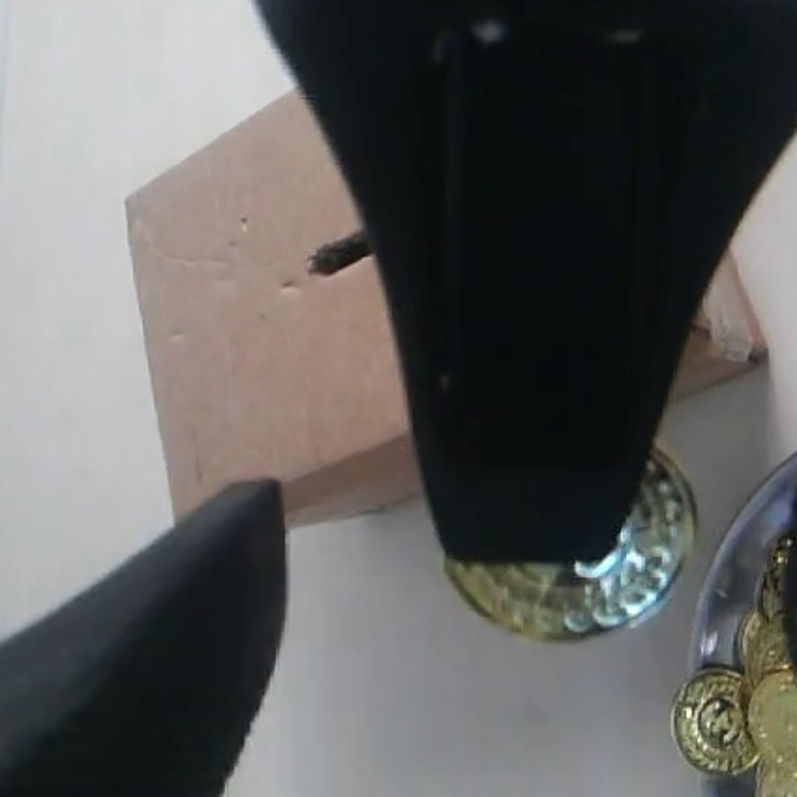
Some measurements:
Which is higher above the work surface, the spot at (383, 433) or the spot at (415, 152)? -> The spot at (415, 152)
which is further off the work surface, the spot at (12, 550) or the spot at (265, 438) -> The spot at (265, 438)
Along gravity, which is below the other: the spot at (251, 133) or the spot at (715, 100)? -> The spot at (251, 133)
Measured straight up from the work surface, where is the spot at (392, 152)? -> About 0.251 m
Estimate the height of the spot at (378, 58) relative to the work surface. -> About 0.257 m
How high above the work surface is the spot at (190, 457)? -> About 0.106 m
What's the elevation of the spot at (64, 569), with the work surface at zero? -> About 0.000 m
